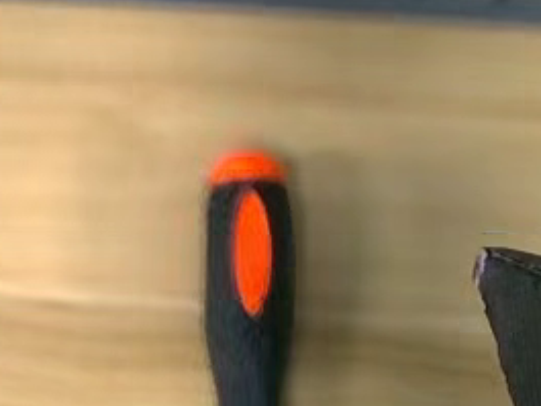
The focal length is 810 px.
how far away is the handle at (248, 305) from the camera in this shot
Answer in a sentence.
Along the camera's viewing axis, the handle at (248, 305) is 0.223 m out.
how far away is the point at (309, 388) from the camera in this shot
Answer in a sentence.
Along the camera's viewing axis, the point at (309, 388) is 0.220 m out.
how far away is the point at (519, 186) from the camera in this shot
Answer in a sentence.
Along the camera's viewing axis, the point at (519, 186) is 0.251 m out.
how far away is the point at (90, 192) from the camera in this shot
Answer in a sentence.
Along the camera's viewing axis, the point at (90, 192) is 0.236 m out.
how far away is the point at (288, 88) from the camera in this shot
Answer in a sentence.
Along the camera's viewing axis, the point at (288, 88) is 0.256 m out.
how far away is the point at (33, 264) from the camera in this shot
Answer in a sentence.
Along the camera's viewing axis, the point at (33, 264) is 0.227 m out.
